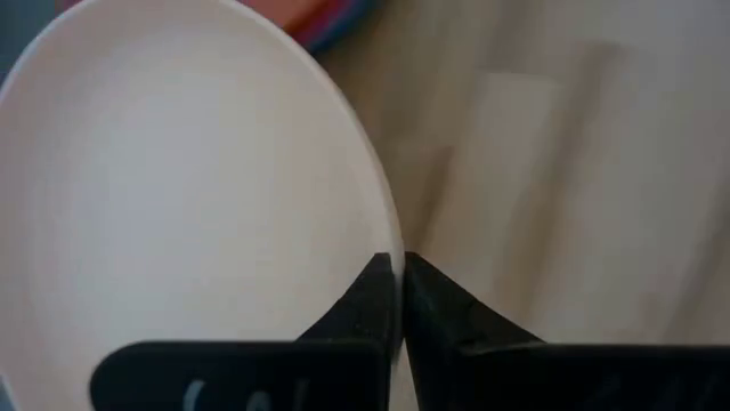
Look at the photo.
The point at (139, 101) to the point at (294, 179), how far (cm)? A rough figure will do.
Roughly 8 cm in a straight line.

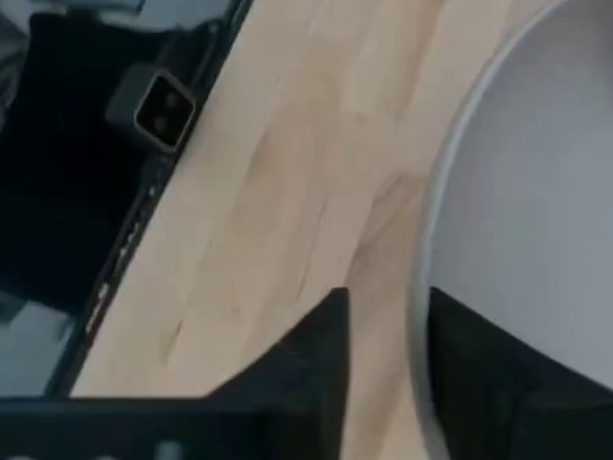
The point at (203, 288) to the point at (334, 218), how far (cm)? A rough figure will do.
Roughly 10 cm in a straight line.

